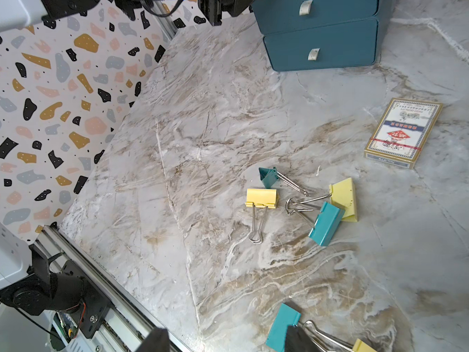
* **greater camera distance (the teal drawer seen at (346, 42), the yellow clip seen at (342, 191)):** The teal drawer
